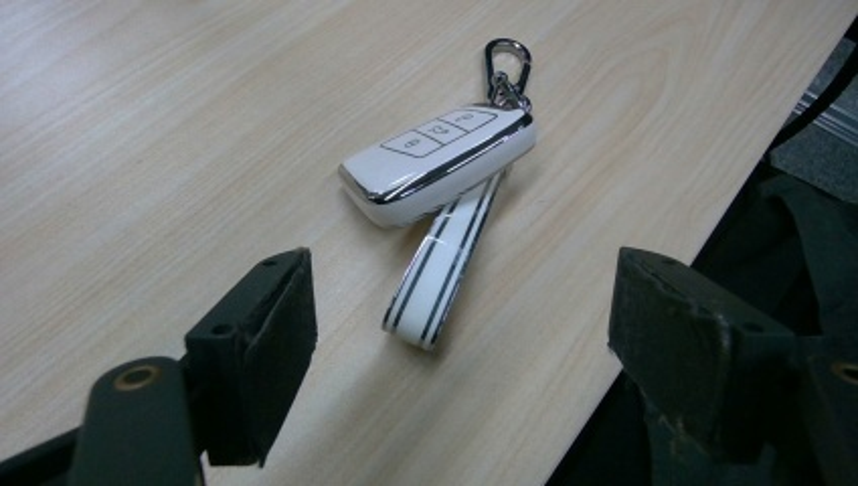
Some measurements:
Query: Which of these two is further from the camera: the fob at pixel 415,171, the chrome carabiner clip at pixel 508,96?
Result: chrome carabiner clip
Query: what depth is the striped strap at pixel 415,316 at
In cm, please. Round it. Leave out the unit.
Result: 14
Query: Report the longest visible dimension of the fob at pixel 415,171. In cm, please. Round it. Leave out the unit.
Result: 7
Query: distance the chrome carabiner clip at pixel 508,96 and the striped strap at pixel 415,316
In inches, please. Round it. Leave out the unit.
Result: 4
